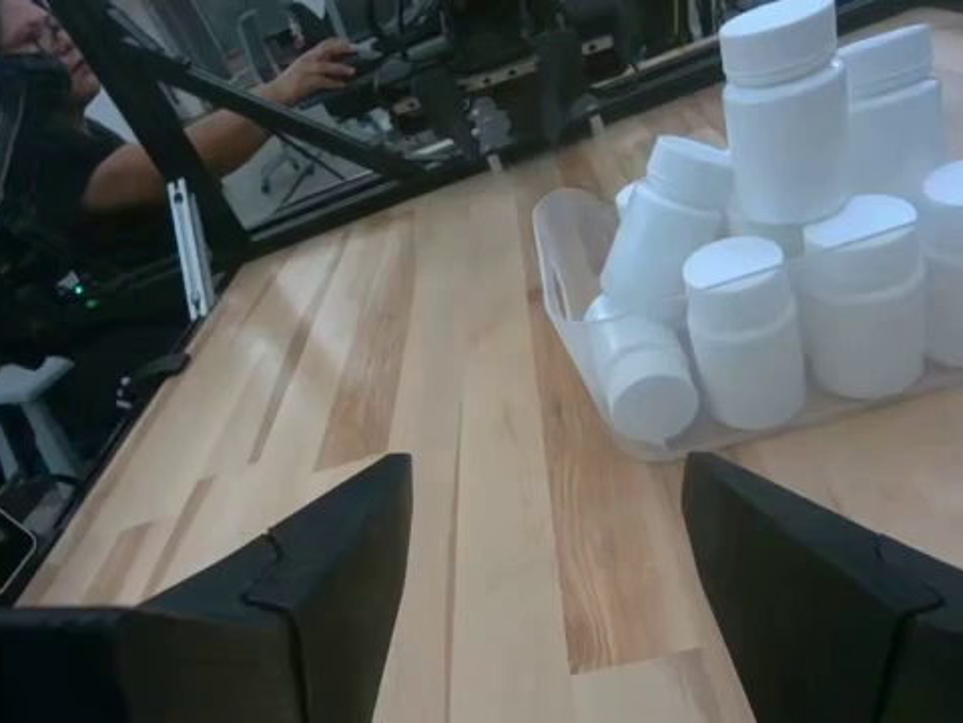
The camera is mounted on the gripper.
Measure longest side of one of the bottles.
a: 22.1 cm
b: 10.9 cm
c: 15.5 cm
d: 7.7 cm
d

